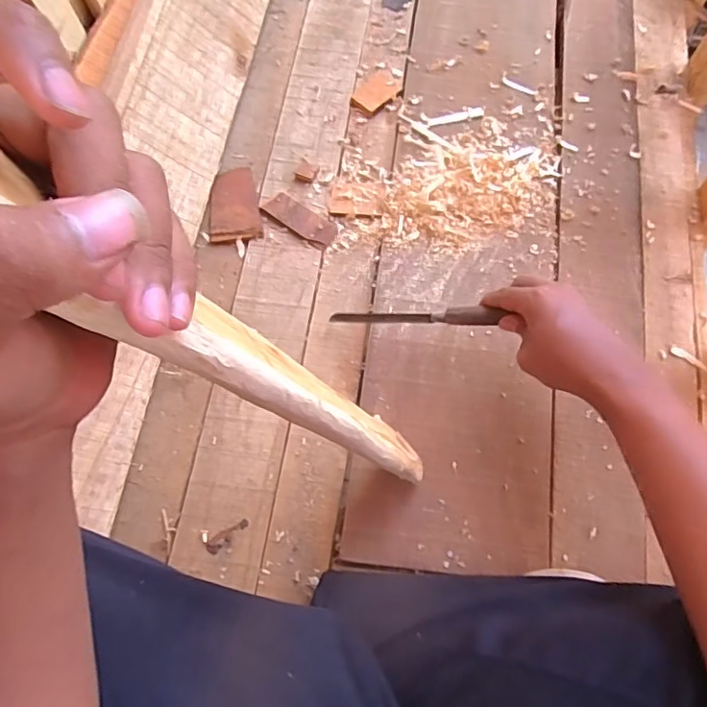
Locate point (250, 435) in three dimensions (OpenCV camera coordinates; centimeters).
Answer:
(-10.5, 8.3, 55.6)

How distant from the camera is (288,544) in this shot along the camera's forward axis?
52.6 cm

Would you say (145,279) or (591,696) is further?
(591,696)

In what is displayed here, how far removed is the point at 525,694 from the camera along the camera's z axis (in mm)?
356

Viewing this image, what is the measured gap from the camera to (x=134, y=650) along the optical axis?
30.5 cm

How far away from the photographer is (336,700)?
0.357m

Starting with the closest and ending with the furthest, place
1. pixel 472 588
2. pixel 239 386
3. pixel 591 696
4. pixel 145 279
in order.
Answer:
pixel 145 279 < pixel 239 386 < pixel 591 696 < pixel 472 588

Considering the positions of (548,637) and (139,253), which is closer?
(139,253)

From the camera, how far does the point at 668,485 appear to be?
34.9 centimetres

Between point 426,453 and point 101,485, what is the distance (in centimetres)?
30.7

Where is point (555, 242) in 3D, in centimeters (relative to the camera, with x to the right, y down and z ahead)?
(23.1, -12.7, 62.1)

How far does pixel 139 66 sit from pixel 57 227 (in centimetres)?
57.6

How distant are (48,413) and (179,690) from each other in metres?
0.208

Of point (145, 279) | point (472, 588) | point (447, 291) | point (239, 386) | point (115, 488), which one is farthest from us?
point (447, 291)

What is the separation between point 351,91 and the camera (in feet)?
2.310

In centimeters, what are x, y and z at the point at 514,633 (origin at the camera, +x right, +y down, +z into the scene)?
(11.2, 19.5, 38.5)

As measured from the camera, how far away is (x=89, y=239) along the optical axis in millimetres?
126

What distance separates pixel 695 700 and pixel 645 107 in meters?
0.658

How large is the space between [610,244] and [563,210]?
0.215 feet

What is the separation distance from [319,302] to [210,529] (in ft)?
0.845

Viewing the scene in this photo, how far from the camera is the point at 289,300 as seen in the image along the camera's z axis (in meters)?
0.605

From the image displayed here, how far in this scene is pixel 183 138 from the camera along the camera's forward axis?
62.6cm

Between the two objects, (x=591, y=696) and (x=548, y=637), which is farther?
(x=548, y=637)
